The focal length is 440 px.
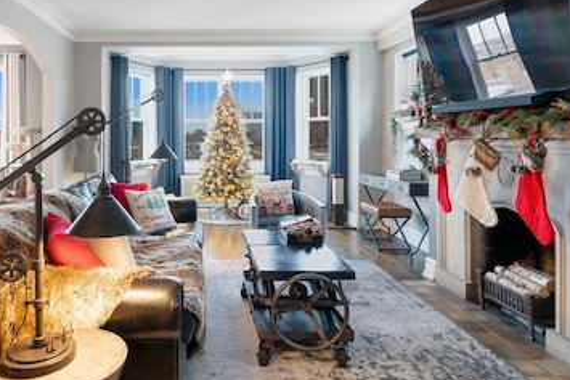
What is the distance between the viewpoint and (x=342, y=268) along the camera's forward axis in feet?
9.12

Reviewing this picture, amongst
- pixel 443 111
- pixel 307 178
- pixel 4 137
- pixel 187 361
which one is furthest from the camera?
pixel 307 178

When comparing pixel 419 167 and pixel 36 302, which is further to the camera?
pixel 419 167

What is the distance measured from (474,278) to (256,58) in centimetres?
483

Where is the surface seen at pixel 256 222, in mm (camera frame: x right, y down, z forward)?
(-346, 331, 4863)

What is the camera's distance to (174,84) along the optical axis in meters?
7.09

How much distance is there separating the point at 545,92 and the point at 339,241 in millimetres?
3210

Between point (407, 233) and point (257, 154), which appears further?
point (257, 154)

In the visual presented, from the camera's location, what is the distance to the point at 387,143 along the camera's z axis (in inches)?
245

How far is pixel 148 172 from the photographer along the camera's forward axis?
6.93 metres

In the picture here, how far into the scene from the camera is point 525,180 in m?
2.91

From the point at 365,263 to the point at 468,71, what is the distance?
2148mm

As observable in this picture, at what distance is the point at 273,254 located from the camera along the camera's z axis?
3.09m

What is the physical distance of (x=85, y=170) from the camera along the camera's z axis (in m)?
5.39

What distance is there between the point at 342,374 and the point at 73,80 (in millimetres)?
4881

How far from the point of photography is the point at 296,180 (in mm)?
7423

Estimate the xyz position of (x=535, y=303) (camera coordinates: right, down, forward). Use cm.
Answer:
(153, 69, 324)

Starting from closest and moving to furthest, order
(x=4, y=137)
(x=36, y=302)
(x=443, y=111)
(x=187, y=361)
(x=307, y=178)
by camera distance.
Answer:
(x=36, y=302)
(x=187, y=361)
(x=443, y=111)
(x=4, y=137)
(x=307, y=178)

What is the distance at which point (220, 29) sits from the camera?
18.3 ft

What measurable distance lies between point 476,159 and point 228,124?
12.9ft

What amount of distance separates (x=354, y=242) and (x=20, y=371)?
455 centimetres

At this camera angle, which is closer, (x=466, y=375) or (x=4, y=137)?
(x=466, y=375)

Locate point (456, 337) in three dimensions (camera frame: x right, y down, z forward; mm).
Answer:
(1027, 897, 3132)
